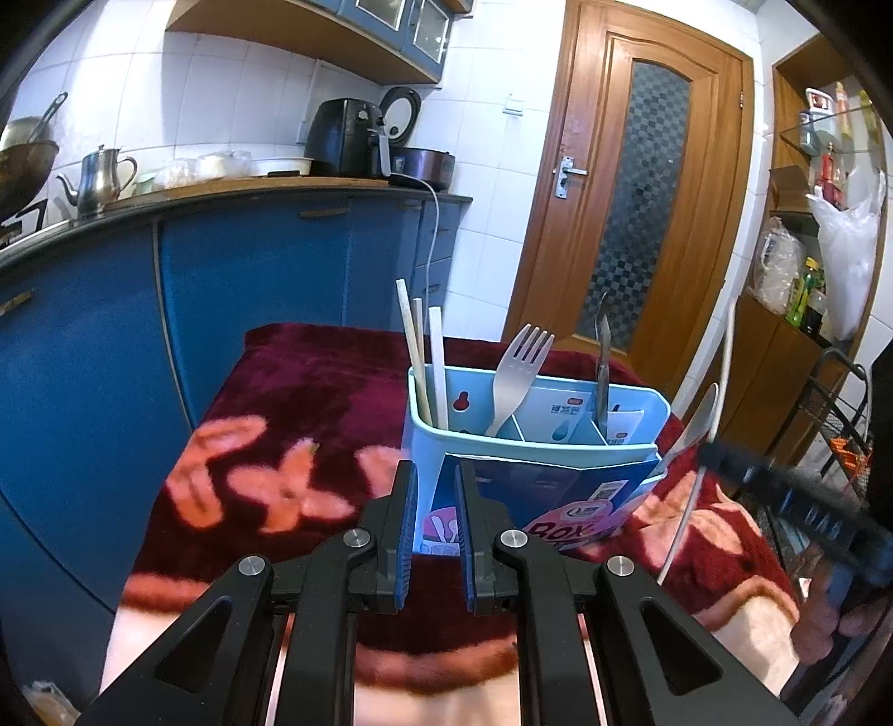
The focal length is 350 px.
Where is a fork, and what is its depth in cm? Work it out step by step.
Pixel: (519, 366)
Opposite edges: (493, 415), (539, 328)
Span in pixels = sqrt((539 - 493)^2 + (415 - 328)^2) = 98 px
Physical span ≈ 6.0 cm
Depth = focal length * physical span / span in pixels = 350 * 6.0 / 98 = 21.4 cm
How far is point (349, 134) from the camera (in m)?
0.811
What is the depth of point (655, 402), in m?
0.233
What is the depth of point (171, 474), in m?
0.221
